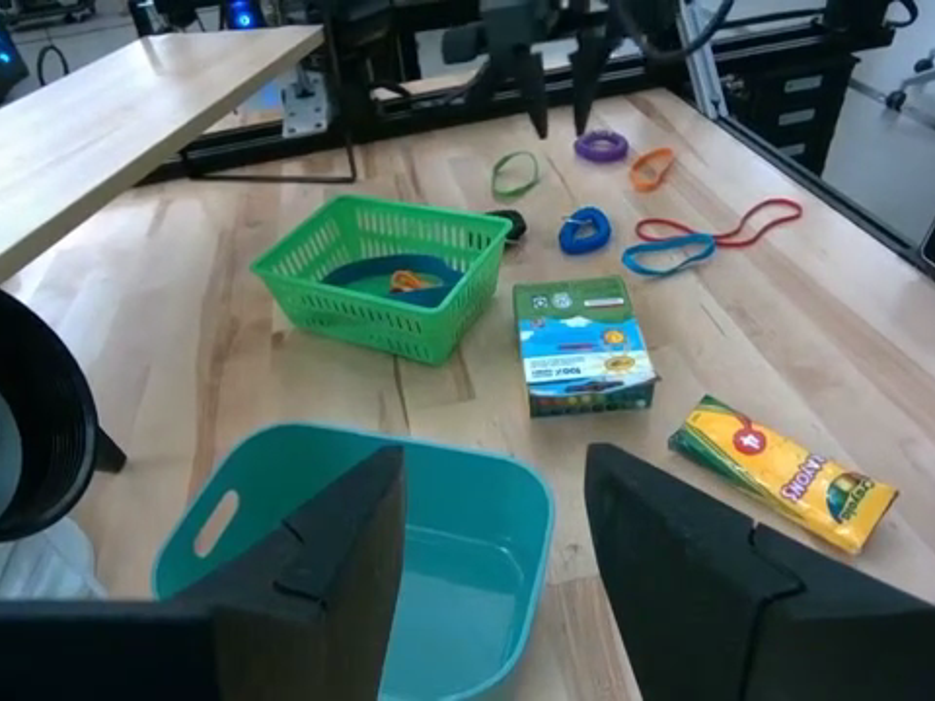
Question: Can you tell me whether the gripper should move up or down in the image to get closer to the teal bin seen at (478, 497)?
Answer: Down

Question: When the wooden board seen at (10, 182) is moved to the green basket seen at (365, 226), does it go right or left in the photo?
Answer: Right

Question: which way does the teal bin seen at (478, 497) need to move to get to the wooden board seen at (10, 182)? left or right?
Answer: Left

